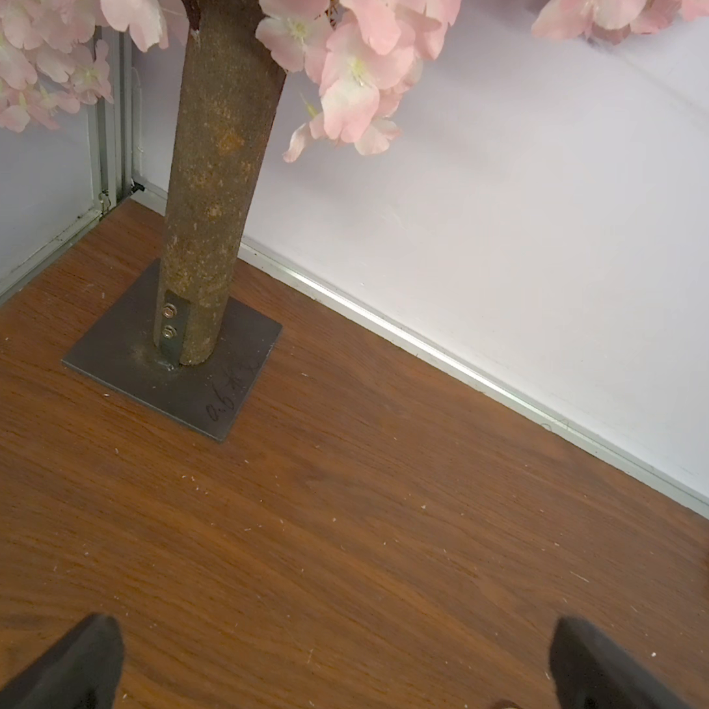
<question>whats the distance to the tree trunk at x=216, y=211 from the gripper fingers</question>
<answer>approx. 24.0 cm</answer>
